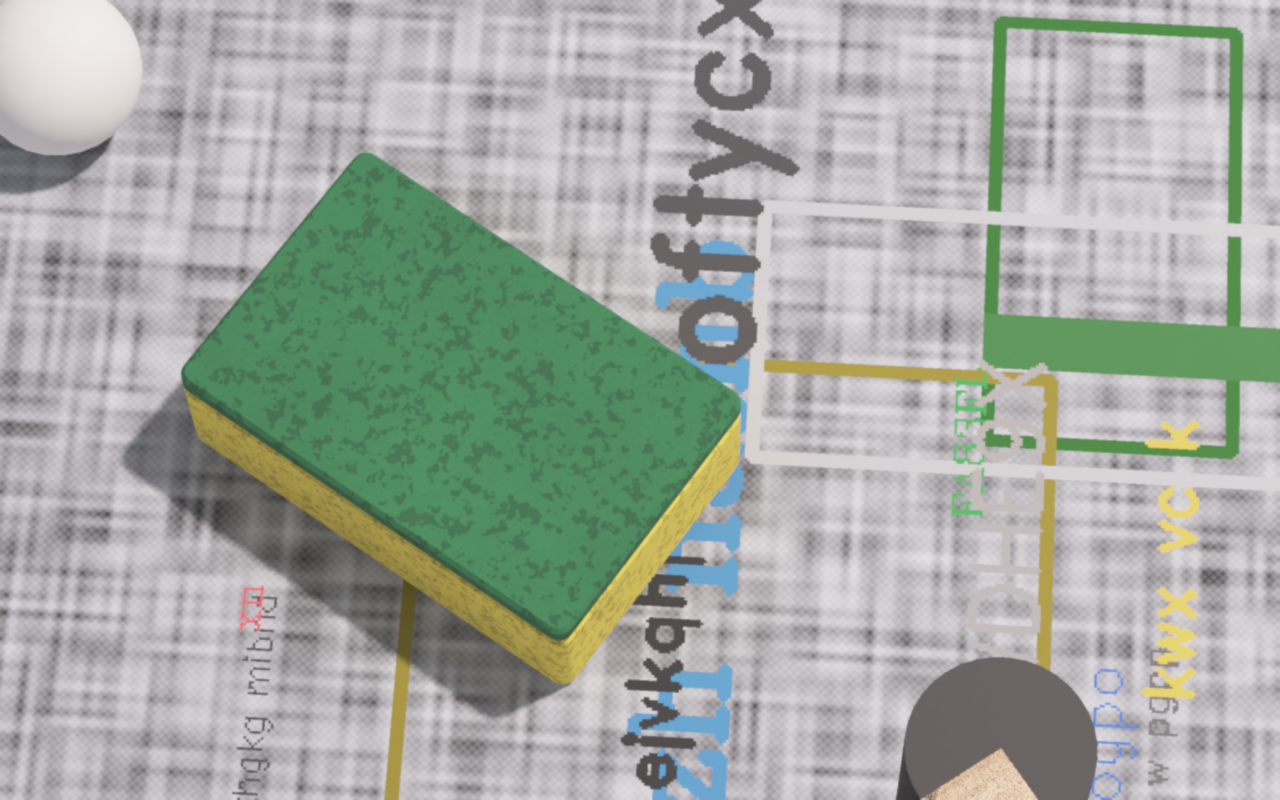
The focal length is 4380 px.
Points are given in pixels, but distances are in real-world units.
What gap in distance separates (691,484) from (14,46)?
0.187 metres

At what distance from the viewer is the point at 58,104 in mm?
1003

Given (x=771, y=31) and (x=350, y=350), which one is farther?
(x=771, y=31)

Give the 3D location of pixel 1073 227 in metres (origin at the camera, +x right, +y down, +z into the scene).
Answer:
(0.101, -0.040, 1.024)

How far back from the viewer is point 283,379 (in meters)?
0.972

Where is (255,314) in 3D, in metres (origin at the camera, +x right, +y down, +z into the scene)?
(-0.086, -0.019, 0.978)

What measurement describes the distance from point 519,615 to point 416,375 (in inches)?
2.37

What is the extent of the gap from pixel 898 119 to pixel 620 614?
0.142 metres

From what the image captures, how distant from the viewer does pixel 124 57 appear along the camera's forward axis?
1.011 m

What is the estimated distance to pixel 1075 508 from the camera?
3.271ft

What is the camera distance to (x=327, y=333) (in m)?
0.976

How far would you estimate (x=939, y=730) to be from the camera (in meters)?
0.439

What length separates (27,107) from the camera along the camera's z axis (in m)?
1.004

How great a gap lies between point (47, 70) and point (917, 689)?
243 mm

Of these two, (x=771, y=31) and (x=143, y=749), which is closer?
(x=143, y=749)

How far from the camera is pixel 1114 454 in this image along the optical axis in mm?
1002
